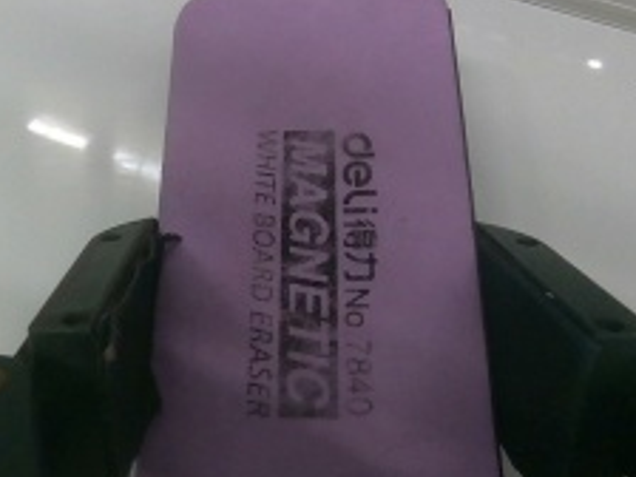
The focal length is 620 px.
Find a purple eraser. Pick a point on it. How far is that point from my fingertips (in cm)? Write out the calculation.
Where the fingertips would meet: pixel (297, 274), depth ≈ 11.2 cm
Purple eraser: pixel (319, 469), depth ≈ 7.7 cm
Ahead = object depth − fingertip depth = 7.7 − 11.2 = -3.5 cm
Right of the fingertips ≈ 0.0 cm
Down from the fingertips ≈ 2.3 cm
Total distance = √(ahead² + right² + down²) = √((-3.5)² + 0.0² + 2.3²) = 4.2 cm
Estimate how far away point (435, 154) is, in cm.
8.8
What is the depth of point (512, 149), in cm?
13.6
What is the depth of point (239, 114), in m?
0.094
